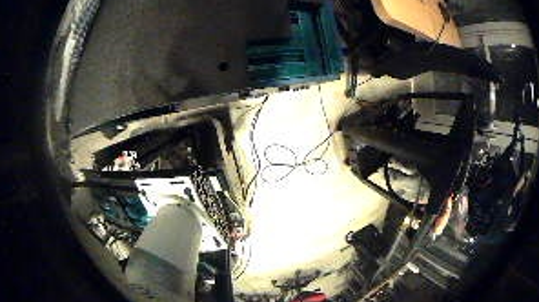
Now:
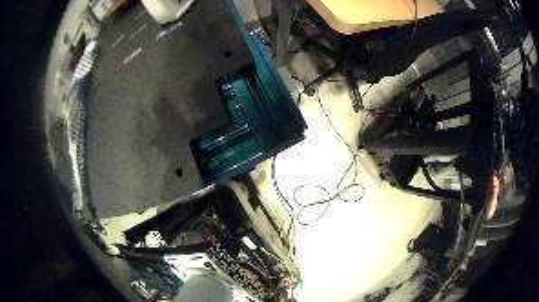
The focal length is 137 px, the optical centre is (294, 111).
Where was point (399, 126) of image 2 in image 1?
[379, 124]
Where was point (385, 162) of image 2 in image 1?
[355, 149]
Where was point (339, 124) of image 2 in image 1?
[327, 102]
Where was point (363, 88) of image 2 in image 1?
[361, 78]
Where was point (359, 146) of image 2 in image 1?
[338, 127]
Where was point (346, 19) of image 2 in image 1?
[388, 10]
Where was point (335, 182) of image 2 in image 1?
[306, 152]
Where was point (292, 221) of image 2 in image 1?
[256, 174]
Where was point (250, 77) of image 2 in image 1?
[312, 13]
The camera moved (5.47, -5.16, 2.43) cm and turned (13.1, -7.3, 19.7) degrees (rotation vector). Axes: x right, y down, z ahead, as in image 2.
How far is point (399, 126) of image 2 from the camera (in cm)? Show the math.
In image 1: (379, 124)
Lens distortion: too large to triangulate
Estimated depth ≈ 83.1 cm
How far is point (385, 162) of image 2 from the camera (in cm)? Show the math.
In image 1: (355, 149)
Lens distortion: too large to triangulate
Estimated depth ≈ 73.8 cm
